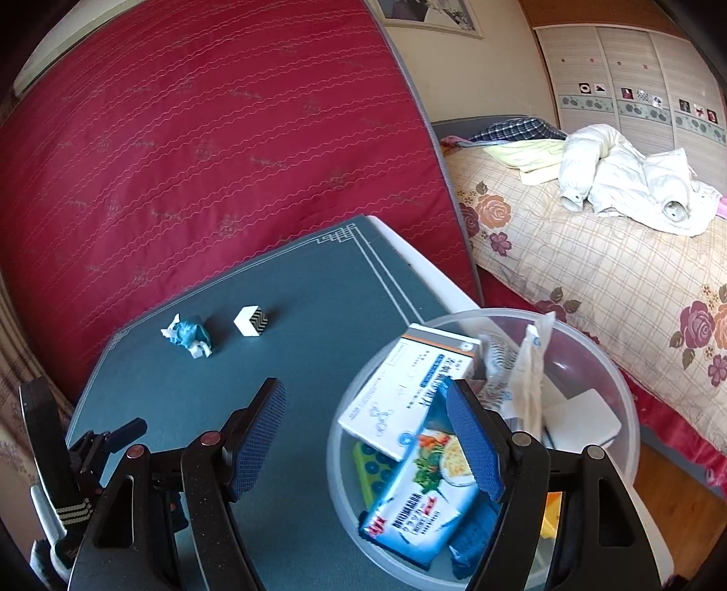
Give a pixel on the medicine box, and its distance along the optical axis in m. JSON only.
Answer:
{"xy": [409, 391], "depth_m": 0.183}

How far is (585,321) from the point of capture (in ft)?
2.05

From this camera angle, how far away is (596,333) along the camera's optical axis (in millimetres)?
593

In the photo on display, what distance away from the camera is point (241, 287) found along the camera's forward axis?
502mm

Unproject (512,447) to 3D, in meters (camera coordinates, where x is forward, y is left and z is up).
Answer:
(0.068, -0.045, -0.042)

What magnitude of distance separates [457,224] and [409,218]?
0.525 feet

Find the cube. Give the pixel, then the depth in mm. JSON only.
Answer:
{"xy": [251, 321], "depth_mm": 353}

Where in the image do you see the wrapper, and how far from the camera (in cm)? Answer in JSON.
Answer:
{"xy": [189, 336], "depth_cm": 34.0}

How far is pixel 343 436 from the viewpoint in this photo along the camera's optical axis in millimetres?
185

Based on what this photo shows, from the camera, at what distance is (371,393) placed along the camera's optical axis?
0.636ft

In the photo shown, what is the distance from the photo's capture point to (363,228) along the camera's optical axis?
54.5 centimetres

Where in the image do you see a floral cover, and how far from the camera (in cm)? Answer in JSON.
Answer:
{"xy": [591, 272], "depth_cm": 60.5}

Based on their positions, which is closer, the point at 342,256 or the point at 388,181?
the point at 342,256

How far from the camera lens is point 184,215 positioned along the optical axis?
2.010ft

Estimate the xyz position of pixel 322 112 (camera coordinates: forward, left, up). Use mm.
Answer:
(619, 111, 530)

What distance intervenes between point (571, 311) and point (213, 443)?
0.89 meters

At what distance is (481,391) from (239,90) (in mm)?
858

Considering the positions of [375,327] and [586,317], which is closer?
[375,327]

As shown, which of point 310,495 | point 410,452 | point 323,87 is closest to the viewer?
point 410,452

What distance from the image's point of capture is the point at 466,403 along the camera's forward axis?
0.309 ft

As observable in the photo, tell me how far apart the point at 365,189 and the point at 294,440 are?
2.129ft
